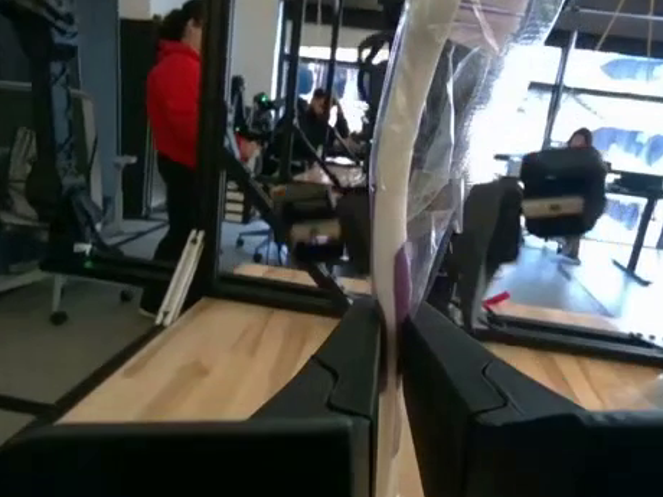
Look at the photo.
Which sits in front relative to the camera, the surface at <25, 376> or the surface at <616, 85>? surface at <25, 376>
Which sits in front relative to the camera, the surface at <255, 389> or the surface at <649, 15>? surface at <255, 389>
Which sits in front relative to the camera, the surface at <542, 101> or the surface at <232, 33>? surface at <232, 33>
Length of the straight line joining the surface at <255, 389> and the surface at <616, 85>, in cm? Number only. 432
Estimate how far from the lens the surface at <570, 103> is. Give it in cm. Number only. 388
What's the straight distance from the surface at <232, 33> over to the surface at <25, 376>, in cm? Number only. 178
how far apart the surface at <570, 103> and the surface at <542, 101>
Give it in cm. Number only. 22
